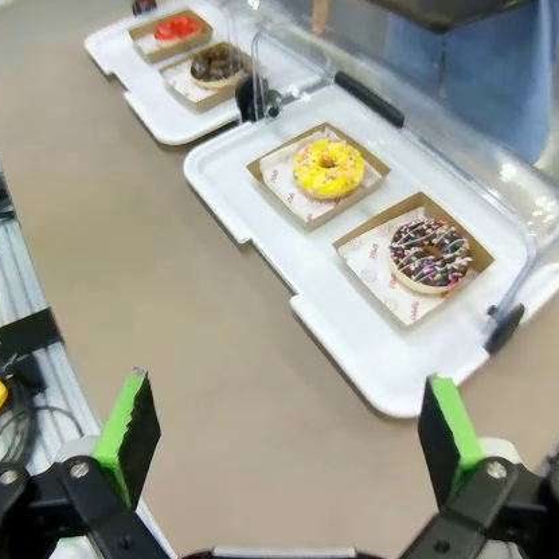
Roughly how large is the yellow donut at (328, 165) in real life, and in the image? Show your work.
Real span ≈ 8.9 cm
Opposite edges: (294, 169), (363, 169)
Span in pixels = 363 - 294 = 69 px
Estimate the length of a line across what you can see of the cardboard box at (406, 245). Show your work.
Real span ≈ 13.6 cm
Opposite edges: (380, 213), (453, 303)
Span in pixels = √((453 - 380)² + (303 - 213)²) = 116 px
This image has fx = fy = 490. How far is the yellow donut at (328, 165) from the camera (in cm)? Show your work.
Depth = focal length · real span / span in pixels = 490 · 8.9 / 69 = 63.2 cm
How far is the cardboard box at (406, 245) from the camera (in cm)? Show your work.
Depth = focal length · real span / span in pixels = 490 · 13.6 / 116 = 57.4 cm
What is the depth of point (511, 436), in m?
0.43
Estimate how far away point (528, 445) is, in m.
0.42
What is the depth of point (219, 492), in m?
0.43
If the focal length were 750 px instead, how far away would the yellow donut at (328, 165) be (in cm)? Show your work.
Depth = focal length · real span / span in pixels = 750 · 8.9 / 69 = 96.7 cm
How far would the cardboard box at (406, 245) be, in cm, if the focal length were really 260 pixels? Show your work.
Depth = focal length · real span / span in pixels = 260 · 13.6 / 116 = 30.5 cm
